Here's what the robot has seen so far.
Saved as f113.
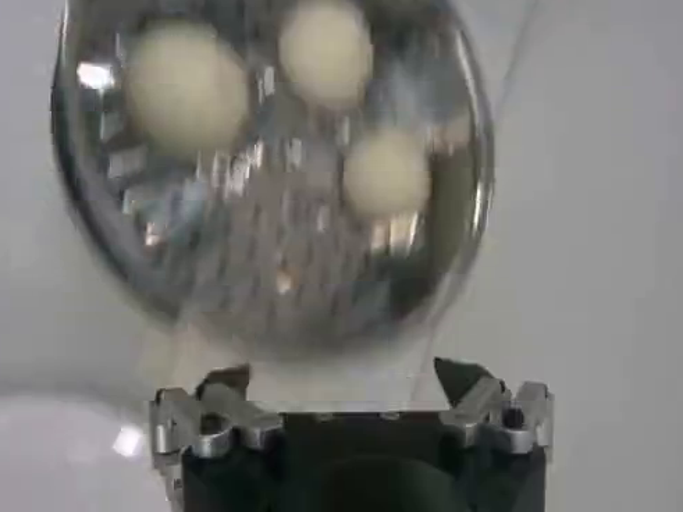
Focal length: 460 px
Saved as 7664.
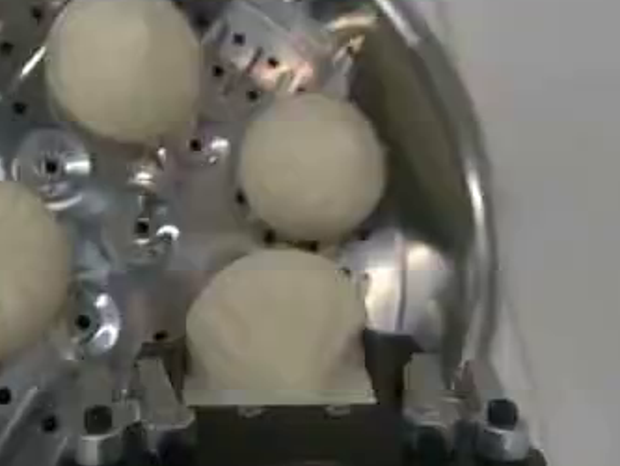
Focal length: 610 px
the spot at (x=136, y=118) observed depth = 26.0 centimeters
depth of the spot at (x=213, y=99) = 31.3 centimeters
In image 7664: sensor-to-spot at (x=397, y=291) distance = 31.4 centimeters
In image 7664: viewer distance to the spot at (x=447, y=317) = 27.9 centimeters
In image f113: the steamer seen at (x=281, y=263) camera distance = 32.8 centimeters
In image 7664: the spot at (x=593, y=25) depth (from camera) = 50.8 centimeters
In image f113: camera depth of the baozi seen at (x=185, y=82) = 25.1 centimeters
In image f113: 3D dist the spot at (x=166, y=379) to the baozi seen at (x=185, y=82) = 27.7 centimeters
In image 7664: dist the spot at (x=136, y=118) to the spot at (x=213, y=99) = 6.1 centimeters
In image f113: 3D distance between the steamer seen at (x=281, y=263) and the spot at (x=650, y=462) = 33.7 centimeters
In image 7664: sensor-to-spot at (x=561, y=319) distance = 52.0 centimeters
